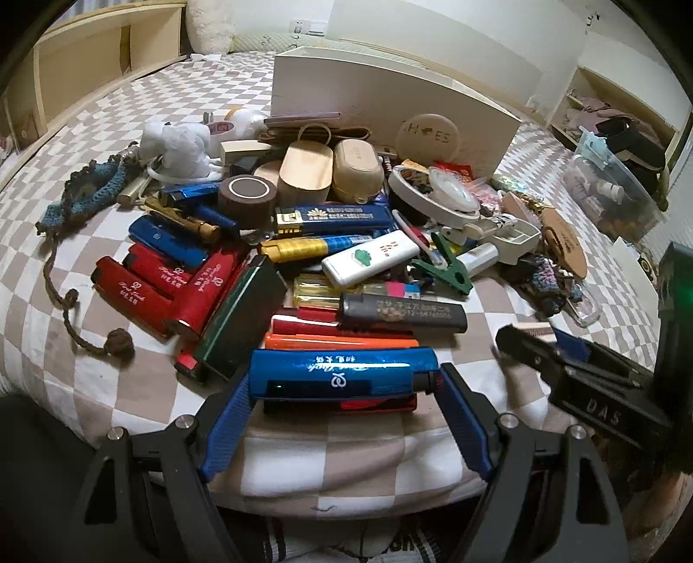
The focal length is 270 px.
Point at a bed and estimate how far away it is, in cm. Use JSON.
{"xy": [303, 458], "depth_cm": 10.9}
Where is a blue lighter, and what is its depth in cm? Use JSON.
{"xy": [342, 374], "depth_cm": 10.4}
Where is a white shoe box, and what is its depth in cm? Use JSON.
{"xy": [389, 92], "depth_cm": 22.1}
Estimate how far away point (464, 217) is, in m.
0.188
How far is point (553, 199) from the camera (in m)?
0.402
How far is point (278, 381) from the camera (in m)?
0.101
